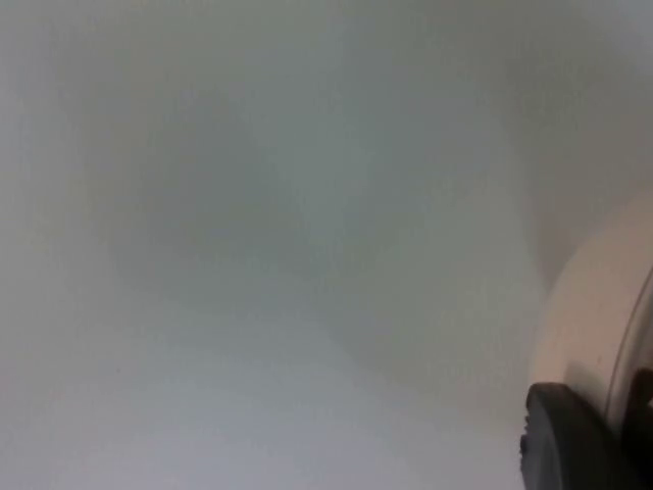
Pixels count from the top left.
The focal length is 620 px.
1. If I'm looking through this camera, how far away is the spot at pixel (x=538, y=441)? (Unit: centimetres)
10.5 cm
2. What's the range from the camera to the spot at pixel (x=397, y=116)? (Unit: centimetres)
20.9 cm
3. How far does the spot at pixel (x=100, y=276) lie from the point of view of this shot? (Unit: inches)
8.6 in
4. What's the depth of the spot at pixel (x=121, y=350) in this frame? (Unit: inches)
8.7 in
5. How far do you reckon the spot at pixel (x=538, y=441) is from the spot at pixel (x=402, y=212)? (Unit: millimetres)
120 mm
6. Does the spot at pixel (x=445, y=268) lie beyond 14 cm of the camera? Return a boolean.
true
